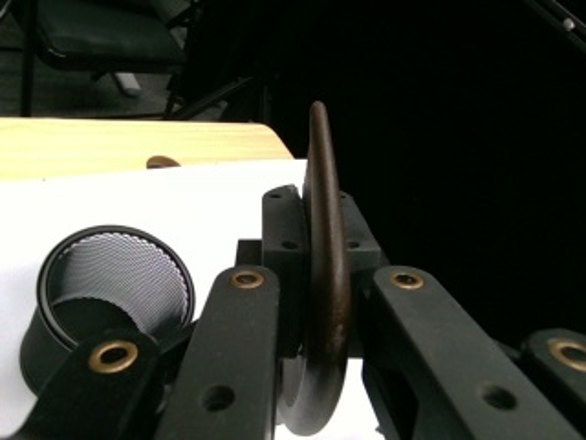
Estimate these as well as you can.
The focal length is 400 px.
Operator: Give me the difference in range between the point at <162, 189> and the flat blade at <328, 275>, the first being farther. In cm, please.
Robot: The point at <162, 189> sits 34.8 cm further back.
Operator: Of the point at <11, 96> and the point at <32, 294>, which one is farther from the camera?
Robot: It would be the point at <11, 96>.
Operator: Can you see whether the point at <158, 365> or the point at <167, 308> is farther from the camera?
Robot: The point at <167, 308> lies farther out.
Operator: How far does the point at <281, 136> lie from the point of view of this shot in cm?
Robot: Looks like 154.3 cm.
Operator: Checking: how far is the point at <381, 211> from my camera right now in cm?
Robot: It's about 128.6 cm away.
